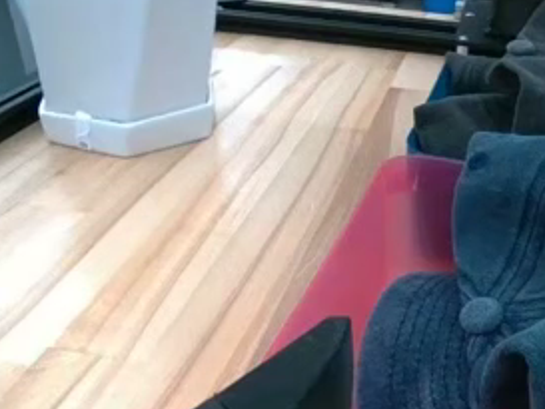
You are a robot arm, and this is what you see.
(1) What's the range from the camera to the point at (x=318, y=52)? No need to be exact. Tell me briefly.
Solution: Looks like 72 centimetres.
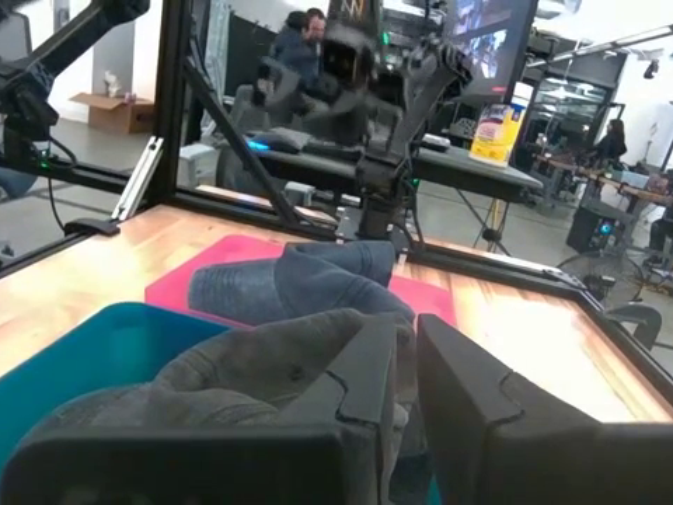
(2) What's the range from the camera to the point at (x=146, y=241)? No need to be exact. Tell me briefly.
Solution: Looks like 62 centimetres.
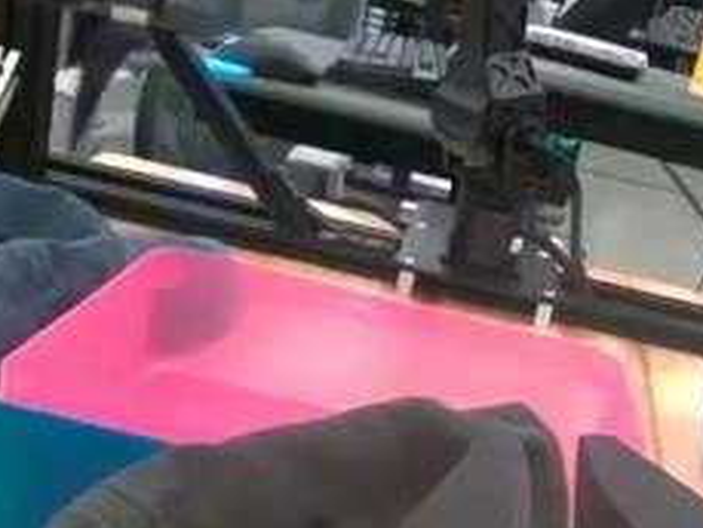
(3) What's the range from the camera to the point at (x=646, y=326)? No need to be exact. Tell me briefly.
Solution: Looks like 75 centimetres.
